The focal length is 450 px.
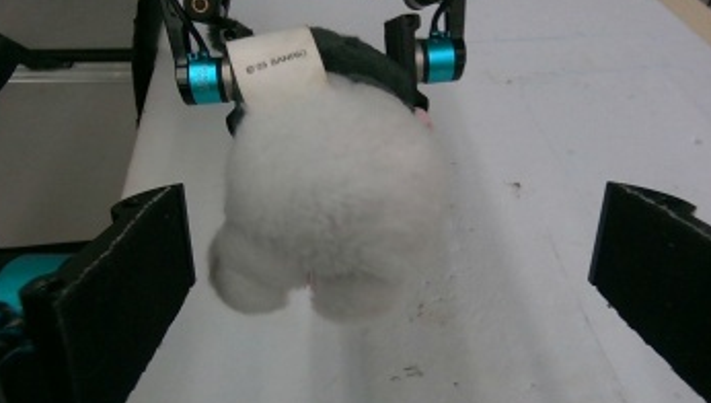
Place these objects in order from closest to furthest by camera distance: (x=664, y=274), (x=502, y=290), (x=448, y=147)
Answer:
(x=664, y=274) → (x=502, y=290) → (x=448, y=147)

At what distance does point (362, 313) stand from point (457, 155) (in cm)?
24.0

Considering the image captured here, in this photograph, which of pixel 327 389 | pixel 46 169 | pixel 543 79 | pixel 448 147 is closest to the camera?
pixel 327 389

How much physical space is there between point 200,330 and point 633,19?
1.607ft

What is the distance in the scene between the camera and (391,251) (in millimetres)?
85

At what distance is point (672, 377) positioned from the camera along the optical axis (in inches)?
9.04

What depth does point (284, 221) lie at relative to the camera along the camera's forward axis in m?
0.082

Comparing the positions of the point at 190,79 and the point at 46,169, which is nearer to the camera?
the point at 190,79

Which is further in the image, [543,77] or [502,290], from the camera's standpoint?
[543,77]

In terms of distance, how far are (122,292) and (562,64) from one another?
41.3 cm

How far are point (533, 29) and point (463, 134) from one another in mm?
177

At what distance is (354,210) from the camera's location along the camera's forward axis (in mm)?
81

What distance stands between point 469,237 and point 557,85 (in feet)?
0.606

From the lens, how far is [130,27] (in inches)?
60.01

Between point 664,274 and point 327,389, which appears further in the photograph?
point 327,389

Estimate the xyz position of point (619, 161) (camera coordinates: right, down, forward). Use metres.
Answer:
(0.188, -0.029, 0.322)

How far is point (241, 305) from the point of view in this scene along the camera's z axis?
0.314ft

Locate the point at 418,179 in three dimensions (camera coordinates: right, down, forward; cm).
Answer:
(1.2, -0.4, 8.4)

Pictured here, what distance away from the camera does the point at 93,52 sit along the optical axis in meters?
1.389

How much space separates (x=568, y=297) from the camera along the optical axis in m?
0.254

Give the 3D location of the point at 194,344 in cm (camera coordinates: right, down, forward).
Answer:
(-8.2, 7.3, 22.8)

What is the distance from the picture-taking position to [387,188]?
81 mm

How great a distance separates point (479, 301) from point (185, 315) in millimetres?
159
